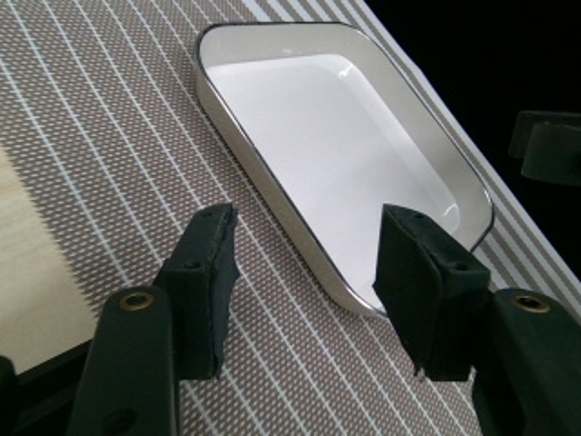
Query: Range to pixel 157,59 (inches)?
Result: 6.7 in
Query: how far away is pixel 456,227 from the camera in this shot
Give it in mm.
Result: 238 mm
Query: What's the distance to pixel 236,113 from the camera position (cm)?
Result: 18.3 cm
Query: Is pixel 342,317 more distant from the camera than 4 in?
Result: Yes
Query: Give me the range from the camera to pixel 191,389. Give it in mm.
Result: 116 mm
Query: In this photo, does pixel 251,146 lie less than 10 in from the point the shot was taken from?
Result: Yes
